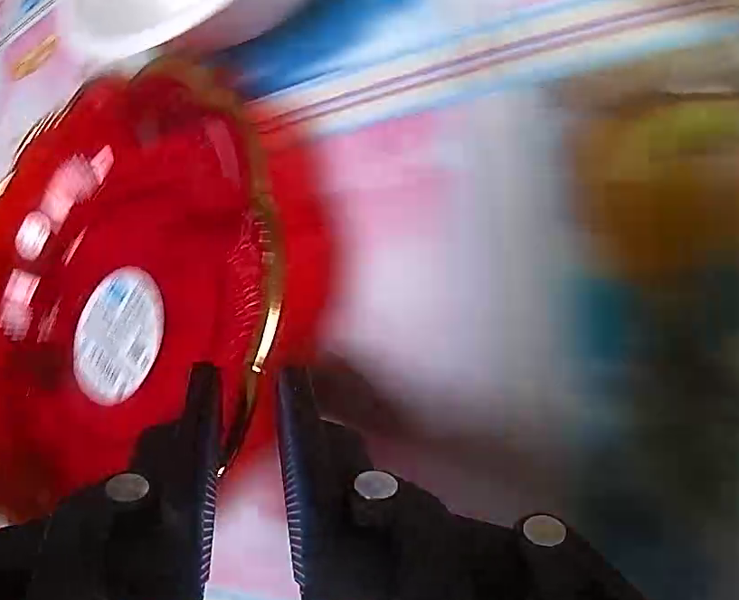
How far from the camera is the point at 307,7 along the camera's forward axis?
16.8cm

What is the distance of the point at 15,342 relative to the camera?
0.554 ft

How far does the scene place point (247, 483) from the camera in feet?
0.459

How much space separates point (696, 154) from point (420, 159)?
7.1 cm

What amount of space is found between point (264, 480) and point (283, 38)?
5.42 inches

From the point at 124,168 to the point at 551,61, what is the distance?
12.9cm

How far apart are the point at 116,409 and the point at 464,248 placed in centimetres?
11.4

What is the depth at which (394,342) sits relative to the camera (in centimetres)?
13.3

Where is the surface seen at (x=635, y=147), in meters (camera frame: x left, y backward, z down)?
(-0.064, -0.117, -0.033)

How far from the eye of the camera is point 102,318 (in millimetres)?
167

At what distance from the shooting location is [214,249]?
146mm

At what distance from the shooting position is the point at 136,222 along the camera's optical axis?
161 millimetres

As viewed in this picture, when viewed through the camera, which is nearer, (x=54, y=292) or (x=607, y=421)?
(x=607, y=421)

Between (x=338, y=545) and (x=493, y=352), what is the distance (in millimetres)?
61

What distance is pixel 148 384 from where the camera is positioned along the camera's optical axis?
0.155m

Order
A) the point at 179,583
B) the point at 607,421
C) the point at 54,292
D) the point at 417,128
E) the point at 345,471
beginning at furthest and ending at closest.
the point at 54,292, the point at 417,128, the point at 607,421, the point at 345,471, the point at 179,583

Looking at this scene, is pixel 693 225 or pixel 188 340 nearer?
pixel 693 225

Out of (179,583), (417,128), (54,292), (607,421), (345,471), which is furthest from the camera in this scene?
(54,292)

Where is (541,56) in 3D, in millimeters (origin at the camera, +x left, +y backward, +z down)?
(-47, -131, -60)

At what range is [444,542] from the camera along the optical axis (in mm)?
73

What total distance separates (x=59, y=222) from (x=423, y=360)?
13.0 centimetres

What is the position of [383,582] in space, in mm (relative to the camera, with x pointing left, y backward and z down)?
(-4, -73, 40)

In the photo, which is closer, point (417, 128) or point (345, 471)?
point (345, 471)
